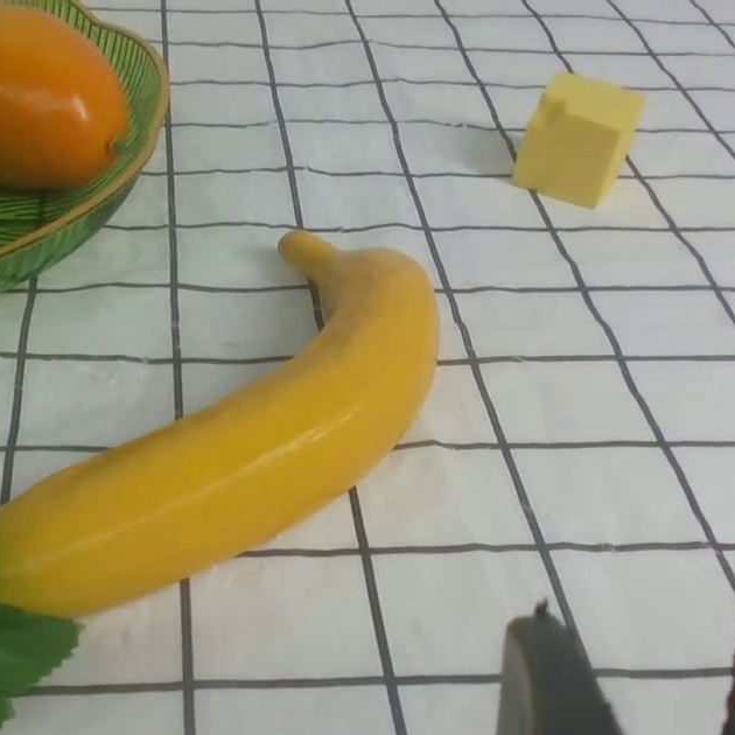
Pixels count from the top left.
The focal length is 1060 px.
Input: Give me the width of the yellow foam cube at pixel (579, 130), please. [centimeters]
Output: ~3.8 centimeters
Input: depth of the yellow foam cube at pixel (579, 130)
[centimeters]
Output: ~40.0 centimeters
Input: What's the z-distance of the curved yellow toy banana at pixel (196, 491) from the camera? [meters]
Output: ~0.252 meters
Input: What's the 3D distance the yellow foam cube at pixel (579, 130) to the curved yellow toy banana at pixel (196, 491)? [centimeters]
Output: ~24.0 centimeters
